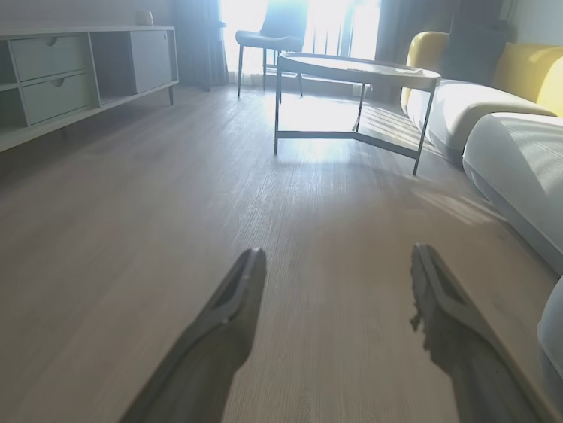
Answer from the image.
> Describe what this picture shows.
A gripper's two dark fingers reach out over a wooden floor in a sunny living room with a sofa, a table, a chair and a low cabinet.
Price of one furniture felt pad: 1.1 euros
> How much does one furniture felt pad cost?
One furniture felt pad costs 1.1 euros.
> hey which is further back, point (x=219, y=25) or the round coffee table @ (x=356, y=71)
Of point (x=219, y=25) and the round coffee table @ (x=356, y=71), the one farther from the camera is point (x=219, y=25).
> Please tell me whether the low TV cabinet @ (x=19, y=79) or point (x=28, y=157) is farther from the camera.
Of the low TV cabinet @ (x=19, y=79) and point (x=28, y=157), the one sitting further away is point (x=28, y=157).
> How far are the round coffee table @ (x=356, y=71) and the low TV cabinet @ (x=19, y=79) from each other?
The round coffee table @ (x=356, y=71) and the low TV cabinet @ (x=19, y=79) are 1.21 metres apart.
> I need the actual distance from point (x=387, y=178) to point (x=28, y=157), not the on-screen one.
Measured in 3D, the distance from point (x=387, y=178) to point (x=28, y=157) is 1.51 metres.
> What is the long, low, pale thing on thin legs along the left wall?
It is a low cabinet with drawers and open shelves.
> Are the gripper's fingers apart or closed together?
The gripper's fingers are apart, with nothing held between them.
